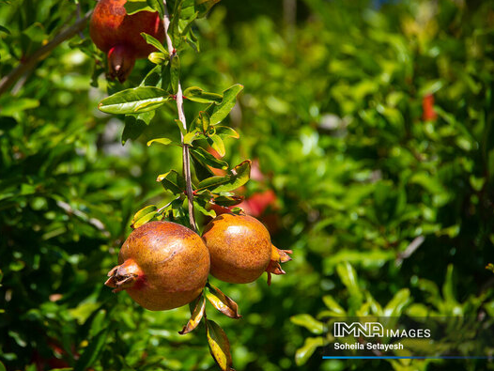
What gripper opening do I need for the pomegranate calyx at pixel x=123, y=276? Answer: 0.021 m
What's your best estimate of how long the green leaf at pixel x=134, y=100 is? Answer: 0.065 m
Across, is the green leaf at pixel x=134, y=100 bigger than 0.05 m? Answer: nope
camera to the ripe pomegranate at pixel x=162, y=266 distance pls Answer: 0.604 m
